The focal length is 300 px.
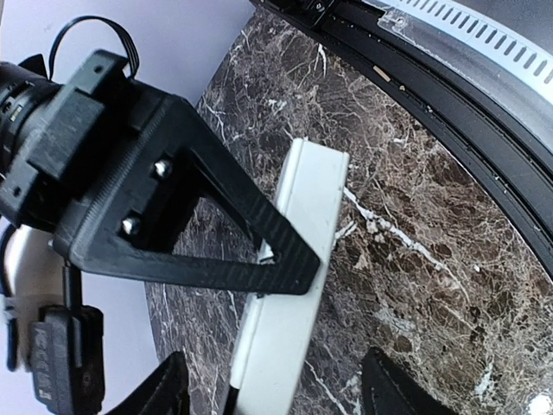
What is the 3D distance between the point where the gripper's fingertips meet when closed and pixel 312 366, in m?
0.225

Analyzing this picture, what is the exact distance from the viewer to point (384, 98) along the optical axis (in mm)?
265

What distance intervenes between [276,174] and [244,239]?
10.2 centimetres

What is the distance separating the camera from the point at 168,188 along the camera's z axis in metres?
0.094

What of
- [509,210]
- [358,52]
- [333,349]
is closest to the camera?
[509,210]

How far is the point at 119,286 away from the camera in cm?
72.0

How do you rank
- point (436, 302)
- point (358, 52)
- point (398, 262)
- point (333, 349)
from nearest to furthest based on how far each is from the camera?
1. point (436, 302)
2. point (398, 262)
3. point (333, 349)
4. point (358, 52)

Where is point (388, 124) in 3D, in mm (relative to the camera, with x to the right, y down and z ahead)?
(113, -81, 260)

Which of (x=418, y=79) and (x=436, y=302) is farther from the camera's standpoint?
(x=418, y=79)

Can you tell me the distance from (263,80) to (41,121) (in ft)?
1.359

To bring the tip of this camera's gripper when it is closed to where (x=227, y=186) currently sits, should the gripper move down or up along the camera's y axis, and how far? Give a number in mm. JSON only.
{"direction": "up", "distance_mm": 61}

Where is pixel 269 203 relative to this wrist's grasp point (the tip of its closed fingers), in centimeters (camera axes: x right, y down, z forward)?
(-0.3, -5.6, 0.6)

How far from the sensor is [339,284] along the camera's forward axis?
0.911ft

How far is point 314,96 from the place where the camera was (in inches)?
13.49

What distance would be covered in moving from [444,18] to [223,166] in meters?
0.278

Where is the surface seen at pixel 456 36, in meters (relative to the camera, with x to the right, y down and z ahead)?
(0.172, -0.158, 0.203)

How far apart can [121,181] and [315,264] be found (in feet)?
0.227

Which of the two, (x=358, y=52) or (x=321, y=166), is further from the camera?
(x=358, y=52)

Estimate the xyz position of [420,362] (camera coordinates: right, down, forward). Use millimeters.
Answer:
(123, 125, 198)

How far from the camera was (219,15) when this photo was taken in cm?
56.3

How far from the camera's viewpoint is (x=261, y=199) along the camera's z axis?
3.84 inches

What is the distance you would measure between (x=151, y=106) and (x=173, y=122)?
1.0cm

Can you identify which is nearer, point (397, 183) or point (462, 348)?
point (462, 348)

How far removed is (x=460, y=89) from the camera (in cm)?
20.2

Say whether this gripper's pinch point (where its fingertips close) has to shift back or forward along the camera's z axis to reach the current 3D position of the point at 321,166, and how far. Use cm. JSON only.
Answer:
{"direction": "forward", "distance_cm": 2.2}

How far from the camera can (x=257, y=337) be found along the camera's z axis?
9.8 centimetres

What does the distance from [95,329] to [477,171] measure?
261 millimetres
